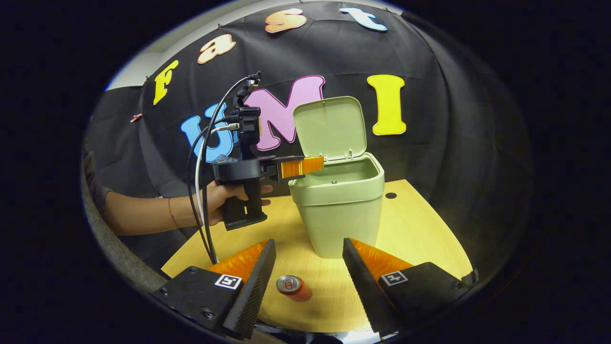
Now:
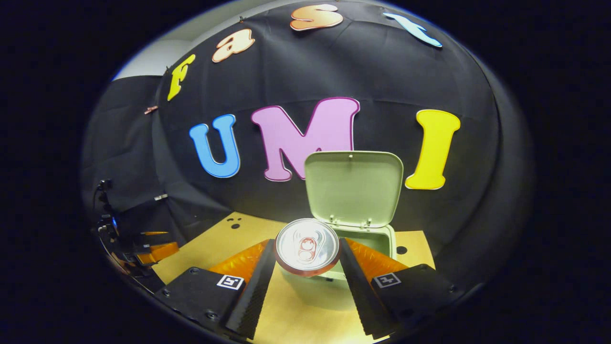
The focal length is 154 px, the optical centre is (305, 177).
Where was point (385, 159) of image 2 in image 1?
[348, 101]
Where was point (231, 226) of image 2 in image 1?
hidden
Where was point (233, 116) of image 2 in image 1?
[223, 103]
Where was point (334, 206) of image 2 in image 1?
[320, 145]
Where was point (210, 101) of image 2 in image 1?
[199, 95]
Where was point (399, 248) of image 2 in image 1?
[388, 194]
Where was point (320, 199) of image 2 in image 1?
[308, 142]
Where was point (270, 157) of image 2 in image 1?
[260, 130]
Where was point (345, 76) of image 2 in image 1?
[310, 61]
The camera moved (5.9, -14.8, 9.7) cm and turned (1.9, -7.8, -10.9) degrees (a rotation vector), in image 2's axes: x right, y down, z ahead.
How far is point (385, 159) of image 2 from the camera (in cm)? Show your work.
Same point in image 1: (348, 101)
Lens distortion: too large to triangulate
Estimated depth ≈ 23.5 cm
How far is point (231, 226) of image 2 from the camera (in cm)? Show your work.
Same point in image 1: hidden, so can't triangulate
Estimated depth ≈ 75.1 cm
